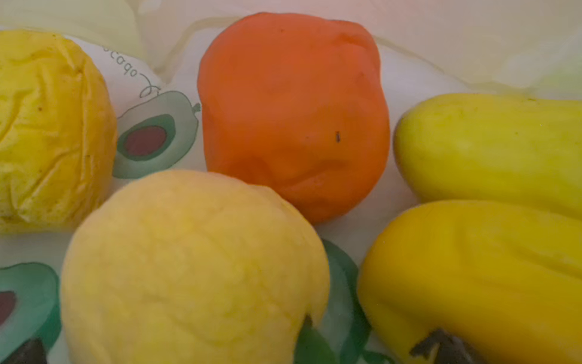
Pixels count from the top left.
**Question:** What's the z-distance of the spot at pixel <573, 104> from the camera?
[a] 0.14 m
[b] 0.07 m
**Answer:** [a]

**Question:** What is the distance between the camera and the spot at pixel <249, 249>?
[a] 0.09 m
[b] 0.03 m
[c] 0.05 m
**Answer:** [a]

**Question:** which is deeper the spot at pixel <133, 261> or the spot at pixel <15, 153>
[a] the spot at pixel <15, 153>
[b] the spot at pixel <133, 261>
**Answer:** [a]

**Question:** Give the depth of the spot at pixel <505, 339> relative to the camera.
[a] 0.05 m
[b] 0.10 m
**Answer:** [b]

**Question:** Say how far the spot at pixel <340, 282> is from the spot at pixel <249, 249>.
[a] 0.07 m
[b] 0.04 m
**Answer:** [a]

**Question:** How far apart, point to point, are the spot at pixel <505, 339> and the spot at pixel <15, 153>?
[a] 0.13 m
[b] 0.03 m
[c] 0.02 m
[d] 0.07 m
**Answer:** [a]

